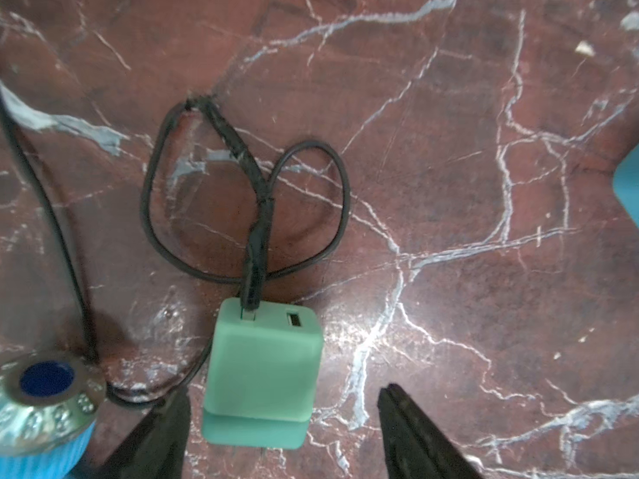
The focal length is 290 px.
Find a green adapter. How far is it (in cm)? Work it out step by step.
Position in the image: (259, 397)
Edges: (209, 367), (316, 383)
Apparent size = √((316 - 209)² + (383 - 367)²) = 108 px
Real size ≈ 4.0 cm
Depth = focal length · real size / apparent size = 290 · 4.0 / 108 = 10.7 cm
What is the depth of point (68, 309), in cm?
12.2
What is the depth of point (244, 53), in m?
0.12
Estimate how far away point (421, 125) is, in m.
0.13
